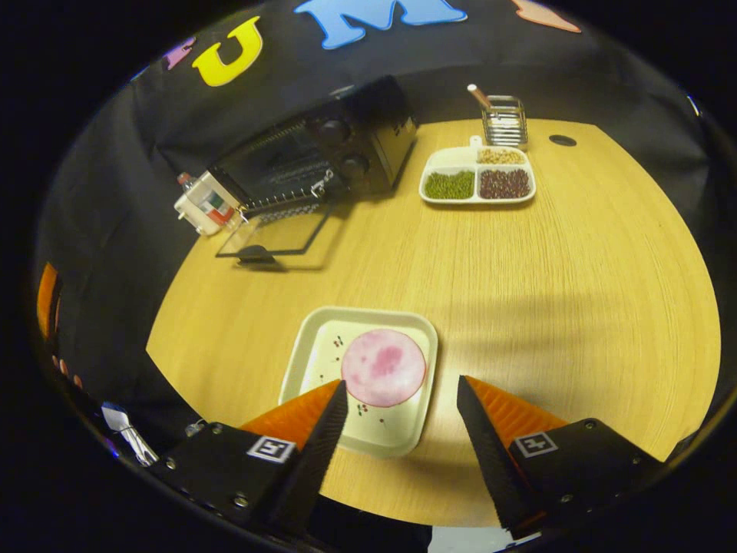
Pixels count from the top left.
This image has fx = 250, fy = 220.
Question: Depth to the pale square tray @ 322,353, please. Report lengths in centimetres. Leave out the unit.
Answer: 25.1

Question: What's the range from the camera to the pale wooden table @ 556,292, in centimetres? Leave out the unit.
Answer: 17.0

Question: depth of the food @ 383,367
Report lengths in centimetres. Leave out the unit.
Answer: 20.8

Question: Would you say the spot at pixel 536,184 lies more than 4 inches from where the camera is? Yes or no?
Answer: Yes.

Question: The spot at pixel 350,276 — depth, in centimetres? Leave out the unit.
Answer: 29.3

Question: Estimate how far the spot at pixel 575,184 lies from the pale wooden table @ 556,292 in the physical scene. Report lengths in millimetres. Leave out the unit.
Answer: 192

